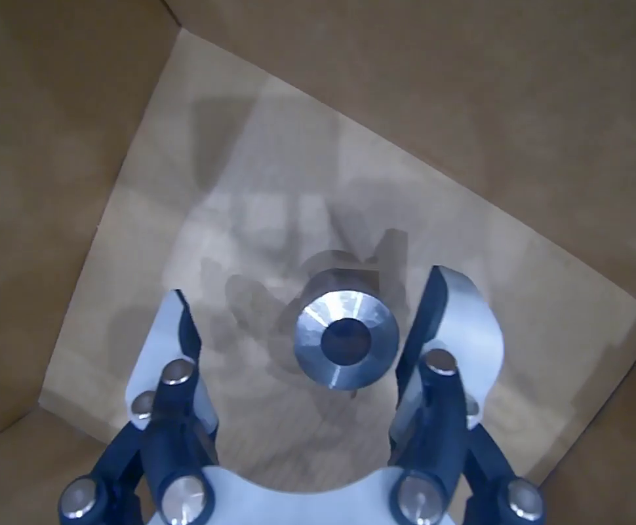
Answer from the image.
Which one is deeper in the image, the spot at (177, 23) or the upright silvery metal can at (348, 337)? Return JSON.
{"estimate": "spot at (177, 23)"}
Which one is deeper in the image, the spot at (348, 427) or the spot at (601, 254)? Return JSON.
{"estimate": "spot at (348, 427)"}
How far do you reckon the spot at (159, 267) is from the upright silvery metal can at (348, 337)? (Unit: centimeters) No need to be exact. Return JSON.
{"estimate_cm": 11}
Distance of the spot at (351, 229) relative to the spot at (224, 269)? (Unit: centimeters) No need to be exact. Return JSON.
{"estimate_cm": 7}
